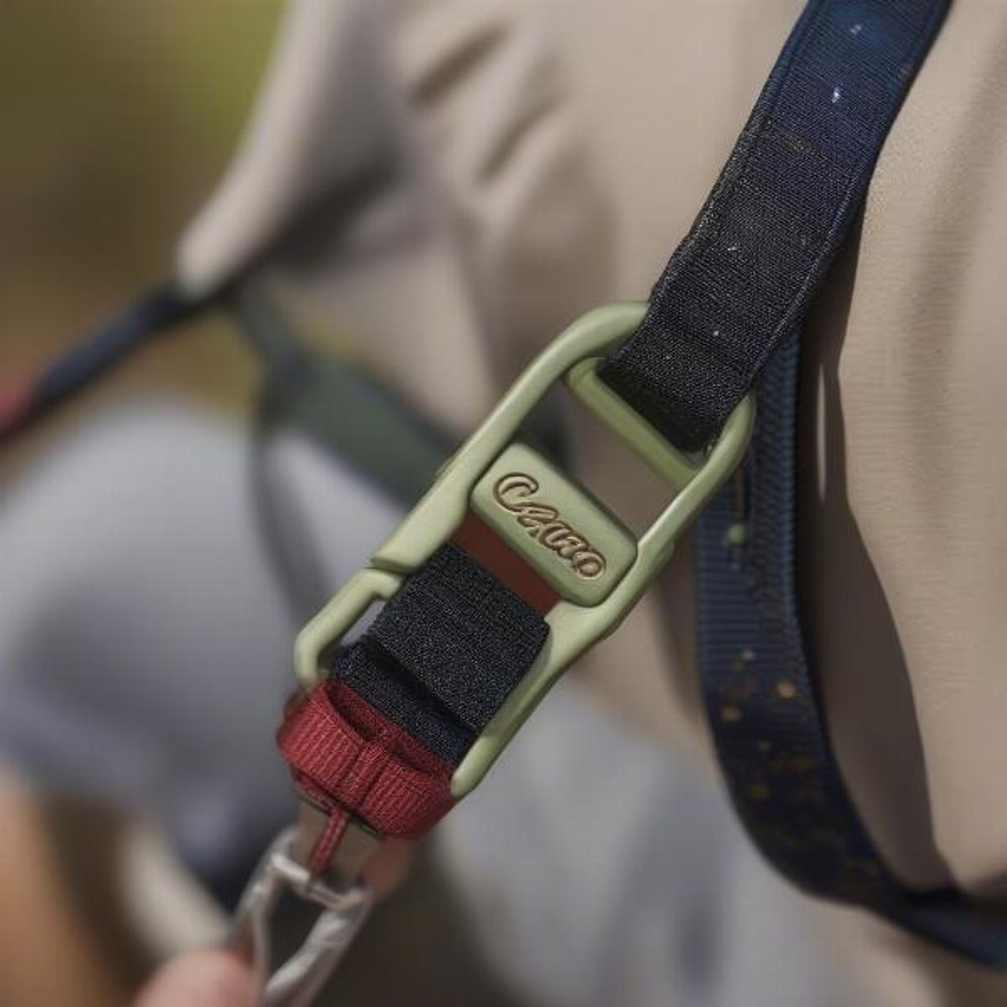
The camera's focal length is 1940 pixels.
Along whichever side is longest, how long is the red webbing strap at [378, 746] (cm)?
4.9 centimeters
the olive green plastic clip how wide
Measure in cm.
3.0 centimeters
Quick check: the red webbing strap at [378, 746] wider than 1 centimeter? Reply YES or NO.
YES
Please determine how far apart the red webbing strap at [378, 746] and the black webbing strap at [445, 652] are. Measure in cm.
1.5 centimeters
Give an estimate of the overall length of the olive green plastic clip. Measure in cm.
6.8 centimeters
